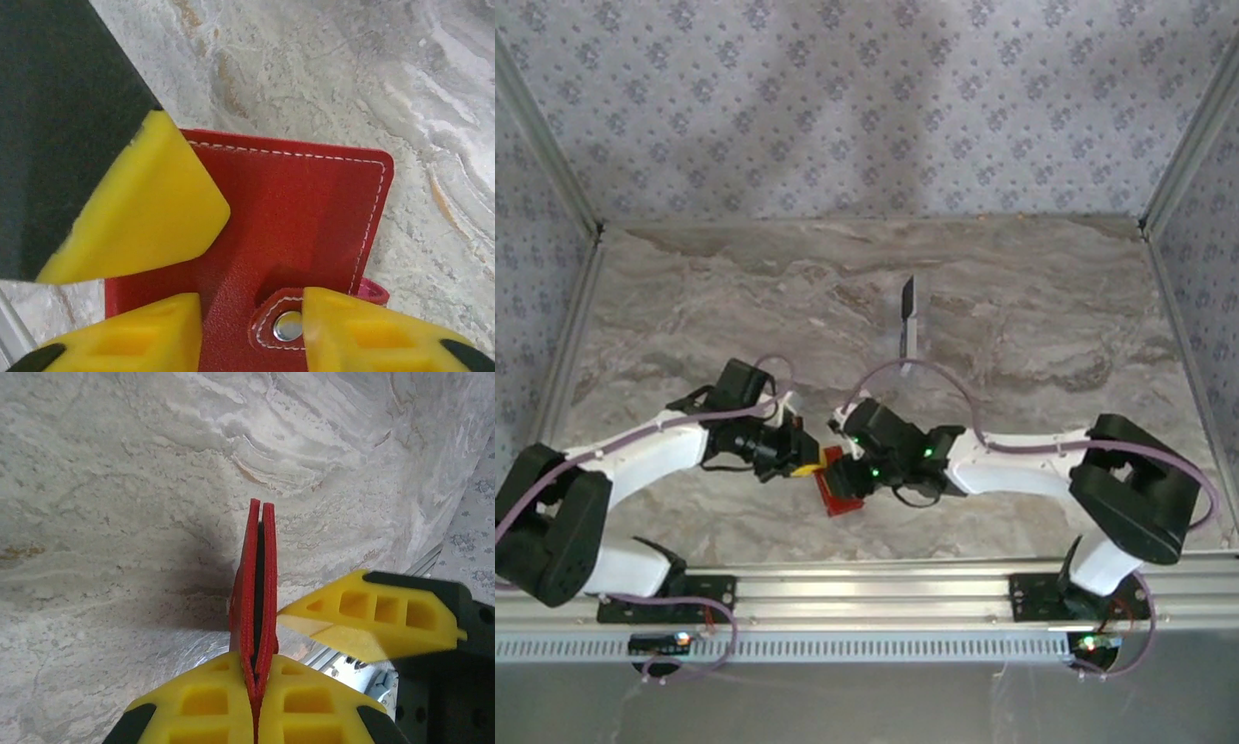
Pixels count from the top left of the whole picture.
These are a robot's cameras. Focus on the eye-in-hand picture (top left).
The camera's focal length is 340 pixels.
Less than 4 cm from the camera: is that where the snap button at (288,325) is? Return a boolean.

False

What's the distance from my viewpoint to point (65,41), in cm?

4.7 cm

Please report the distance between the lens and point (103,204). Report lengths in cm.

5.4 cm

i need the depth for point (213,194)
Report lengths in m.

0.076 m

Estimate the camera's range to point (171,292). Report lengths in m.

0.091 m

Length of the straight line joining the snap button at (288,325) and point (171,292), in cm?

3.3 cm

